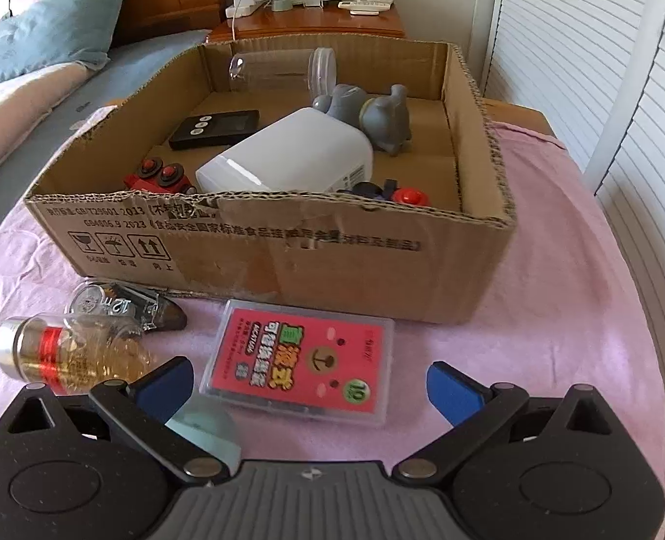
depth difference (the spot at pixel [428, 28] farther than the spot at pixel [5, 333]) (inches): 33.7
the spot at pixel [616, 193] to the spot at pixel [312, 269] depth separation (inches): 10.2
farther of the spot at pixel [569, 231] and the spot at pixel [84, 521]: spot at pixel [569, 231]
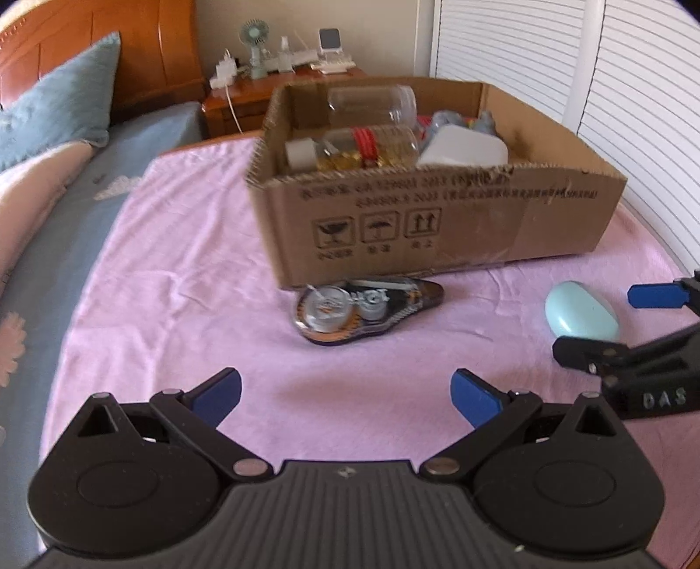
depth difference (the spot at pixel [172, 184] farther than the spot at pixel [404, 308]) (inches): 4.6
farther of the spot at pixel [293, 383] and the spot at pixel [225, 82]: spot at pixel [225, 82]
